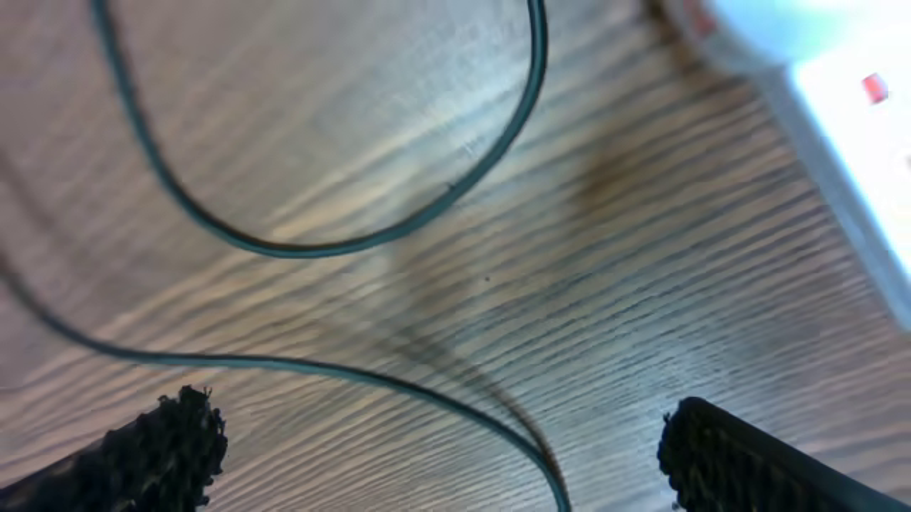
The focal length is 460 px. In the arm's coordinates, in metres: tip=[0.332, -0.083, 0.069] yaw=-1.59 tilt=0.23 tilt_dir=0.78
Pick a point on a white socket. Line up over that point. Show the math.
White socket: pixel (840, 128)
Where the gripper would land: (488, 294)
Error right in the image ≈ 0.089 m
Error up in the image ≈ 0.059 m
Image right, in the arm's axes = (cos(yaw), sin(yaw)) = (cos(-1.59), sin(-1.59)) = (-0.019, -1.000)
Image up, in the arm's axes = (-sin(yaw), cos(yaw)) = (1.000, -0.019)
Move = error right · image right + error up · image up = 0.089 · (-0.019, -1.000) + 0.059 · (1.000, -0.019) = (0.057, -0.090) m
Goal = tip + move = (0.332, -0.083) + (0.057, -0.090) = (0.389, -0.173) m
Length of the move = √(0.057² + (-0.090)²) = 0.107 m
Lined up before moving (within 0.02 m)? 0.107 ≥ 0.02, so no
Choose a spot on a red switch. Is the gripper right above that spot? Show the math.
Red switch: pixel (873, 87)
Where the gripper would land: (488, 294)
Error right in the image ≈ 0.094 m
Error up in the image ≈ 0.069 m
Image right, in the arm's axes = (cos(yaw), sin(yaw)) = (cos(-1.59), sin(-1.59)) = (-0.019, -1.000)
Image up, in the arm's axes = (-sin(yaw), cos(yaw)) = (1.000, -0.019)
Move = error right · image right + error up · image up = 0.094 · (-0.019, -1.000) + 0.069 · (1.000, -0.019) = (0.067, -0.095) m
Goal = tip + move = (0.332, -0.083) + (0.067, -0.095) = (0.399, -0.178) m
Length of the move = √(0.067² + (-0.095)²) = 0.116 m
Lined up (within 0.02 m)? 0.116 ≥ 0.02, so no
